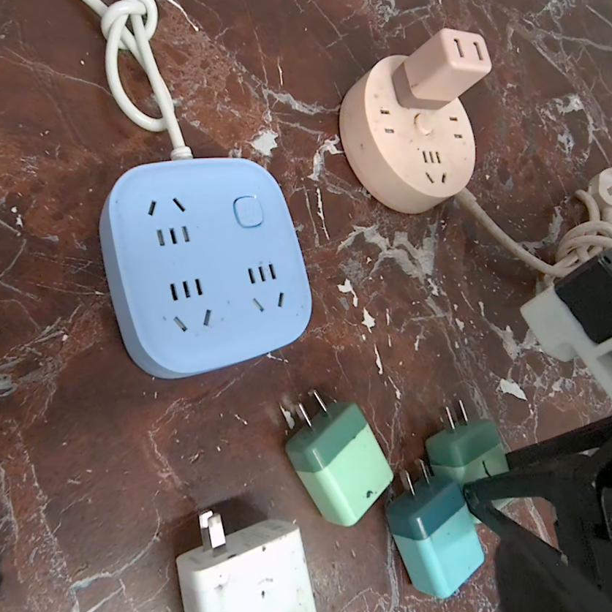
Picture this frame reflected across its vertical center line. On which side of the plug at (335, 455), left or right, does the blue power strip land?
right
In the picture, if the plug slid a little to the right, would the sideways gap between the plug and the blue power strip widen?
yes
